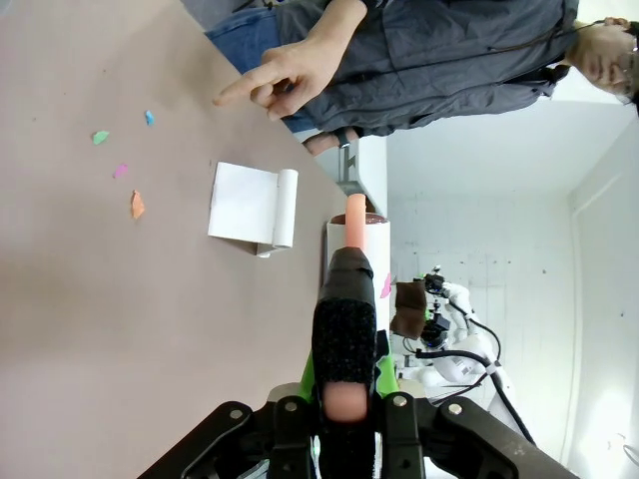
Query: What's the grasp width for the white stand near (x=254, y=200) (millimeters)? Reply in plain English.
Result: The real-world width of the white stand near (x=254, y=200) is close to 111 mm.
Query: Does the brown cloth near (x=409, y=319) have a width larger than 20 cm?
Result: no
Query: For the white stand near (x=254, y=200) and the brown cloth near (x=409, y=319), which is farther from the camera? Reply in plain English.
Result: Comparing how far the white stand near (x=254, y=200) and the brown cloth near (x=409, y=319) are from the camera, the farther is the brown cloth.
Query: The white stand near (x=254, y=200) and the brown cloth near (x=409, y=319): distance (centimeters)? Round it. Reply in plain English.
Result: The estimated distance from the brown cloth near (x=409, y=319) to the white stand near (x=254, y=200) is 59 cm.
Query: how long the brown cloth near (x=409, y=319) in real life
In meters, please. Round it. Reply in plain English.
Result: The span of the brown cloth near (x=409, y=319) along its longest direction is 0.15 m.
